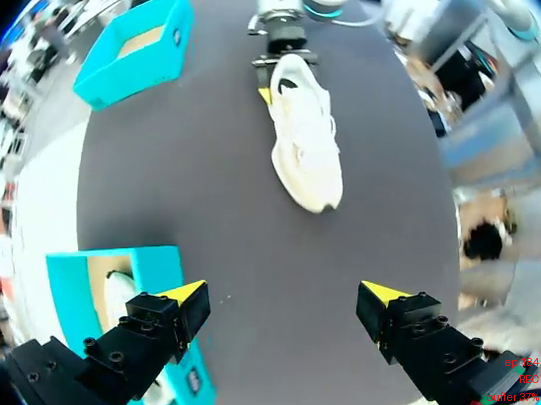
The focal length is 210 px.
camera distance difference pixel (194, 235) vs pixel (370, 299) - 11.2 inches
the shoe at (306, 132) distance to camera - 12.0 inches
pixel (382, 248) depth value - 14.3 inches
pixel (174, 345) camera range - 2.5 inches
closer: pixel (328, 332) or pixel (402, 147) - pixel (328, 332)
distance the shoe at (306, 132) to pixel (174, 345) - 12.1 inches
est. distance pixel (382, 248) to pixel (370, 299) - 13.0 inches
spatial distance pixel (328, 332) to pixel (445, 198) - 16.3 inches
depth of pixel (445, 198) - 15.0 inches
